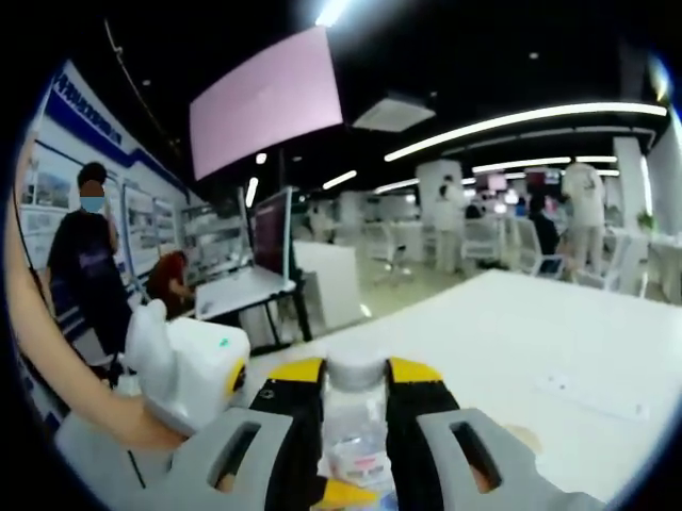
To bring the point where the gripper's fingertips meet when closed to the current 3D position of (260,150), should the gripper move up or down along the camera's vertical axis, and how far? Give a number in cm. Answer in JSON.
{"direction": "up", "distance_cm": 34.9}

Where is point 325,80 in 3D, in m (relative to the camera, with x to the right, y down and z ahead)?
(-0.063, -0.419, 0.401)

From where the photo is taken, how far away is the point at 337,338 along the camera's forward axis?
55.6 cm

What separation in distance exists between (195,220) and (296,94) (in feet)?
15.358

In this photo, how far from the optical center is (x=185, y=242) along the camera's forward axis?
3674 mm

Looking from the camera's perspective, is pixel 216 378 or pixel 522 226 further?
pixel 522 226

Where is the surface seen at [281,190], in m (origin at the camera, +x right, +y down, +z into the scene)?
(-0.190, -0.189, 0.568)

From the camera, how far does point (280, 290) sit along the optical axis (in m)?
0.524

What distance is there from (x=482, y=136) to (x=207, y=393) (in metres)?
5.718

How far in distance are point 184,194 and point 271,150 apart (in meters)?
4.900

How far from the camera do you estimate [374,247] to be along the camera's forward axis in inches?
133.83

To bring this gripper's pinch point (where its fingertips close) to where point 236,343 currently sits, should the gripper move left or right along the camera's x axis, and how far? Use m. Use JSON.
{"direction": "left", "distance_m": 0.079}

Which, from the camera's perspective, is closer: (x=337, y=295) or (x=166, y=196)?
(x=337, y=295)

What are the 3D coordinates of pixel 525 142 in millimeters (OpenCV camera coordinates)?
(3981, -2713, 3504)

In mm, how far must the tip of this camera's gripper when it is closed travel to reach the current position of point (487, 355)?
393

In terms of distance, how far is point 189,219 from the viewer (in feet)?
12.558

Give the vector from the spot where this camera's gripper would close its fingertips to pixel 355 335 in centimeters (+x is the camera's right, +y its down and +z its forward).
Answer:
(-0.4, 13.9, 42.8)

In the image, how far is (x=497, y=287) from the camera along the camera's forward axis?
2.283ft

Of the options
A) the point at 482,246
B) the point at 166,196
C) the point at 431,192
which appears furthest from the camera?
the point at 431,192

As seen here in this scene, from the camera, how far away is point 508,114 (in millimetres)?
2430

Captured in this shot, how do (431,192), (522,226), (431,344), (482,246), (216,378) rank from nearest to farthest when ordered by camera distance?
(216,378) → (431,344) → (522,226) → (482,246) → (431,192)

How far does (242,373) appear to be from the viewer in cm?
11.0

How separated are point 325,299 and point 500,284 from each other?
1509 millimetres

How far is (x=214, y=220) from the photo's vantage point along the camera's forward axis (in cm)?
406.7

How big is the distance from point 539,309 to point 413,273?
326.5cm

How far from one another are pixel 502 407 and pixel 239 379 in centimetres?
36.4

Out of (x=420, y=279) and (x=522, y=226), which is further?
(x=420, y=279)
